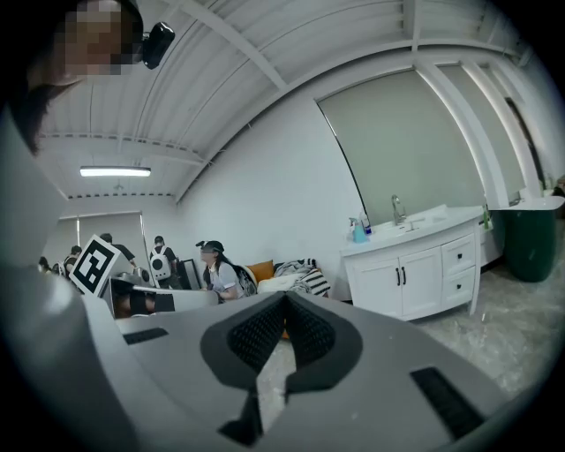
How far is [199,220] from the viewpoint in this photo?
276.3 cm

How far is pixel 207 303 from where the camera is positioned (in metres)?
0.139

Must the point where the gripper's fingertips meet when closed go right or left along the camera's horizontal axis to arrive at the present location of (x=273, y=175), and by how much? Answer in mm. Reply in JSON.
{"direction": "left", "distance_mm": 124}

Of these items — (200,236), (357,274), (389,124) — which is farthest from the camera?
(200,236)

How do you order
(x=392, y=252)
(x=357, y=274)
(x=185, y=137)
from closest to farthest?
(x=392, y=252), (x=357, y=274), (x=185, y=137)

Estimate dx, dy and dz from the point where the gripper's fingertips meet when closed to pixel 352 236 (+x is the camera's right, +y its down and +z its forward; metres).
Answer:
(0.606, 0.042, 0.967)

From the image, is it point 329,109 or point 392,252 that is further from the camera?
point 329,109

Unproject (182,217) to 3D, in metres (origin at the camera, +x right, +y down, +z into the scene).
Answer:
(-2.941, -0.221, 3.336)

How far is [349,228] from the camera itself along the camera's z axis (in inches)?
49.14

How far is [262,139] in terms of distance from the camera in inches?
67.04

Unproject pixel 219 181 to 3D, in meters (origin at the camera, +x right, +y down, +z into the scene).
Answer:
(-1.186, -0.814, 2.269)

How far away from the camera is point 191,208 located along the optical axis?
9.825 feet

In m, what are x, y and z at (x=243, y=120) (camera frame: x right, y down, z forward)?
(-0.602, -1.574, 1.654)

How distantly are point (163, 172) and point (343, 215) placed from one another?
136.95 inches

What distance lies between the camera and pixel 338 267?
4.367 ft

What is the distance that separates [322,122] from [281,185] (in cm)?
90.3

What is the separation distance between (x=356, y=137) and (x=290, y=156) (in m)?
0.803

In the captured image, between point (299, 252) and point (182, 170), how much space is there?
301.8 centimetres

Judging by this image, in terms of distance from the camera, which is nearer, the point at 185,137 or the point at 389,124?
the point at 389,124

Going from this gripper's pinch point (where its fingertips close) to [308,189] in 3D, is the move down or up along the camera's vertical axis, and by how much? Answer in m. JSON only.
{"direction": "up", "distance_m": 0.452}

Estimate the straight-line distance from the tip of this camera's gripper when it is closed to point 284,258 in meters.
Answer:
1.617

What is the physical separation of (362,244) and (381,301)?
0.441 metres

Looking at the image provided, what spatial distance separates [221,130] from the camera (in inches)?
73.20

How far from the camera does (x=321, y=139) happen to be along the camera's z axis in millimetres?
1297

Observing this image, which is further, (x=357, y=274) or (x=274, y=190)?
(x=274, y=190)

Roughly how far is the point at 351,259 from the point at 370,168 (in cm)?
105.1

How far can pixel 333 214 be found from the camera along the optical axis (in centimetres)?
132.3
